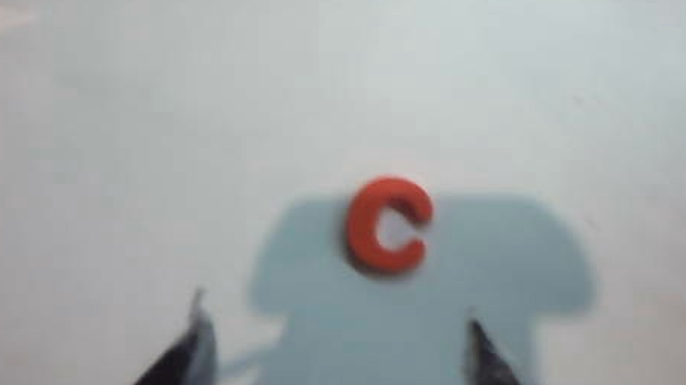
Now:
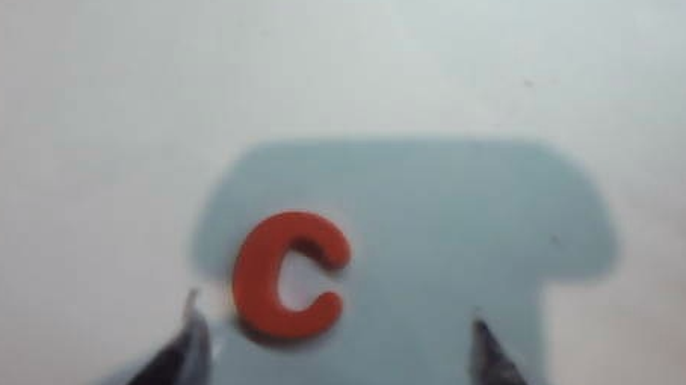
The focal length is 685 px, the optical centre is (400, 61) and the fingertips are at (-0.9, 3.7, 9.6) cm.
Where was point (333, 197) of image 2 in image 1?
[424, 168]
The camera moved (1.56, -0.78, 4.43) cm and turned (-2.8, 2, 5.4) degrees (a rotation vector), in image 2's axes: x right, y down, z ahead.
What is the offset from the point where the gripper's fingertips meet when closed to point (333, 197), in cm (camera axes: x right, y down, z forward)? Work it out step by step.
In image 1: (424, 168)
Lens distortion: small
With the camera's turn undone = (424, 168) rotated by (2.8, -2, -5.4) degrees = (408, 132)
Parallax in x = 408 - 333 = 75 px
Pixels from centre = 408 - 400 = 8 px
Depth = (focal length × move right - pixels from centre × move ahead) / parallax = (685 × 1.56 - 8 × 4.43) / 75 = (1068.6 - 35.44) / 75 = 1033.16 / 75 = 13.8 cm
Right of the camera = (x - centre x) × depth / focal length = (333 - 400) × 13.8 / 685 = -1.3 cm
Down from the camera = (y - centre y) × depth / focal length = (197 - 61) × 13.8 / 685 = 2.7 cm
From the fingertips = (right, down, depth) - fingertips = (-1.3, 2.7, 13.8) - (-0.9, 3.7, 9.6) = (-0.4, -1.0, 4.2) cm
Would the fingertips close on that exact spot? no
